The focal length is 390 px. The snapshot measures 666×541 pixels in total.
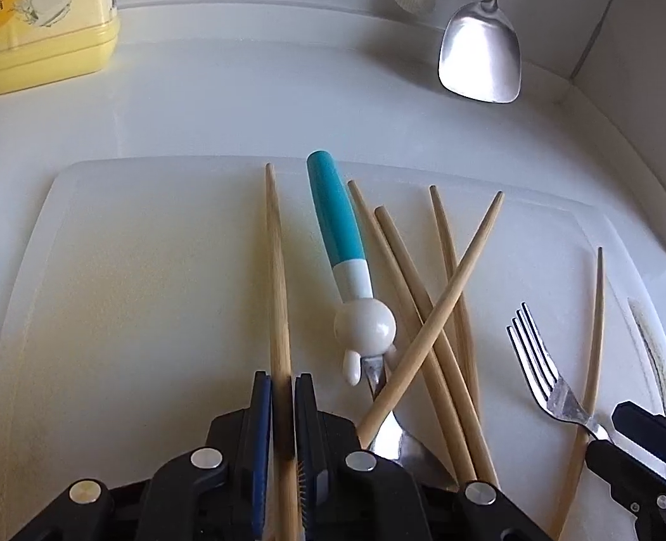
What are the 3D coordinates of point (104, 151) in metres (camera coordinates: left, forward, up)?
(0.131, 0.192, 0.072)

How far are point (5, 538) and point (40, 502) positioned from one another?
0.074 feet

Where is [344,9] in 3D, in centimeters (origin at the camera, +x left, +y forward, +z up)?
(-2.0, 32.0, 25.6)

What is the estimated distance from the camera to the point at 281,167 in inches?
7.74

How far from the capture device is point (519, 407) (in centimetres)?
14.8

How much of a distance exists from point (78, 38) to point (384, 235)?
268 millimetres

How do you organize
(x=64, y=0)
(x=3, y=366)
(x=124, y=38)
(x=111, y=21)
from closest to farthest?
1. (x=3, y=366)
2. (x=64, y=0)
3. (x=111, y=21)
4. (x=124, y=38)

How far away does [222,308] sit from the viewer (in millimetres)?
143

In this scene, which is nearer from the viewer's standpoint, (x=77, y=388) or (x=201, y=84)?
(x=77, y=388)

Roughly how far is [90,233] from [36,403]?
0.079 m

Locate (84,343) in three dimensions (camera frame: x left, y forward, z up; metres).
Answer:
(0.091, 0.120, -0.026)

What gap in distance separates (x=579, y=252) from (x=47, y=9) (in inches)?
16.11

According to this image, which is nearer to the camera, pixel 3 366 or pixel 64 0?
pixel 3 366

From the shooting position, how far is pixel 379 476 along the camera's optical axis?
0.072 meters

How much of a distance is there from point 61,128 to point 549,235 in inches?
12.81

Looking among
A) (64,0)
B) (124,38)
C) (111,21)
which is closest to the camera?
(64,0)

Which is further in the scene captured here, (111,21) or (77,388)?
(111,21)

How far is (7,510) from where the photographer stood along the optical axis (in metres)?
0.077

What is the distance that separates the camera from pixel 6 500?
7.9 centimetres

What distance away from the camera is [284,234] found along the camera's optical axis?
0.171m

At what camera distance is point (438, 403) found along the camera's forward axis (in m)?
0.134

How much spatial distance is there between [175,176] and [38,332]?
0.327 feet

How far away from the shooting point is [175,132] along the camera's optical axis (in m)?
0.212
